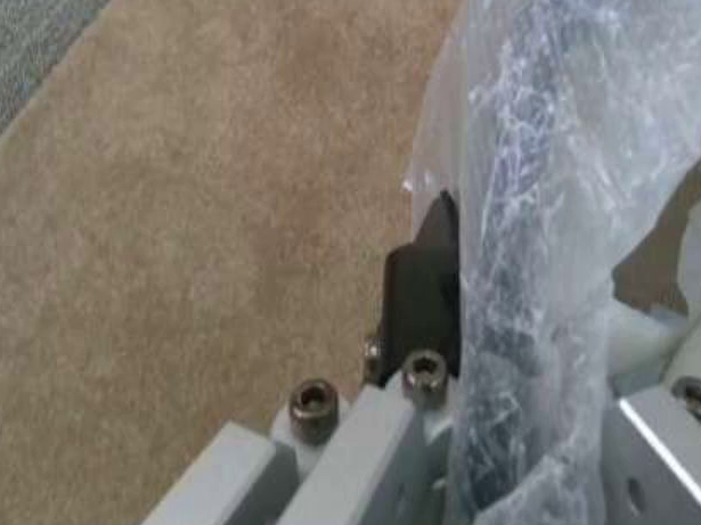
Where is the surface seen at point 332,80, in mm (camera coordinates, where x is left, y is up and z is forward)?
(16, 136, 558)

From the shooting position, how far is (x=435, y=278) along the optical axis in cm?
11.9

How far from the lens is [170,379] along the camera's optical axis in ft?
1.398

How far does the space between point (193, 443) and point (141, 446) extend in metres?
0.034

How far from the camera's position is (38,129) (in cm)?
51.8

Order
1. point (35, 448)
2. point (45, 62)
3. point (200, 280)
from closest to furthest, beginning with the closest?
point (35, 448) < point (200, 280) < point (45, 62)

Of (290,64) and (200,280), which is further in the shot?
(290,64)

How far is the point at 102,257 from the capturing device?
467 millimetres

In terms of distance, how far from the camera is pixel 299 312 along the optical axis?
0.451m

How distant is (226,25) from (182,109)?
0.095m

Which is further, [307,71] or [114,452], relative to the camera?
[307,71]

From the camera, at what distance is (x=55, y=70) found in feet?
1.801

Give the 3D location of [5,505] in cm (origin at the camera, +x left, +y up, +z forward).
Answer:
(22.0, -11.7, 38.8)

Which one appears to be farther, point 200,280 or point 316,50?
point 316,50

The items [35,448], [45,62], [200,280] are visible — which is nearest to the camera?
[35,448]

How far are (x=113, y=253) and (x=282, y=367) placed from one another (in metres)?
0.155

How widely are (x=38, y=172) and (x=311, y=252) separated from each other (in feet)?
0.775

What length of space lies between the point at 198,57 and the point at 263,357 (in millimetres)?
254

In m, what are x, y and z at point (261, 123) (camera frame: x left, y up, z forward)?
(0.080, 0.098, 0.531)

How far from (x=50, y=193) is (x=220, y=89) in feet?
0.519

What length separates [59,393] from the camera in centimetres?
42.0

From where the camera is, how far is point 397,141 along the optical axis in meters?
0.528

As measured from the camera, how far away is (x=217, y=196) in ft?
1.625
